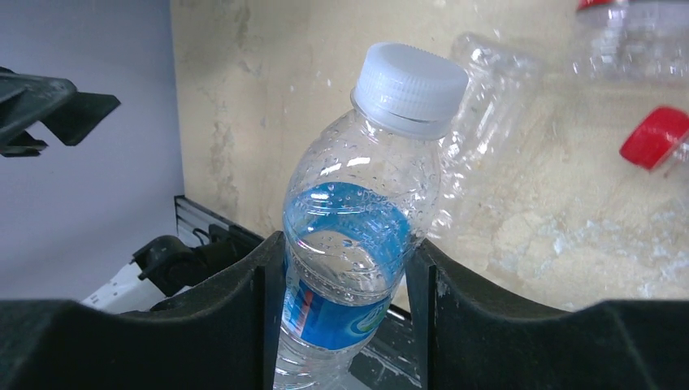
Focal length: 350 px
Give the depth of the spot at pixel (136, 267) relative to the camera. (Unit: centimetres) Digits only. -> 50.7
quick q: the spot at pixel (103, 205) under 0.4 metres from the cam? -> no
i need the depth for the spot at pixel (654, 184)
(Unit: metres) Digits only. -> 0.209
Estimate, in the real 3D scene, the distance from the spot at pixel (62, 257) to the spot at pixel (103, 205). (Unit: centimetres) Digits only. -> 12.1
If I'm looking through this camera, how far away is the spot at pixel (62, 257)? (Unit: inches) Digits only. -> 26.6
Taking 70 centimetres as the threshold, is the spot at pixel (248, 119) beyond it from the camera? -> no
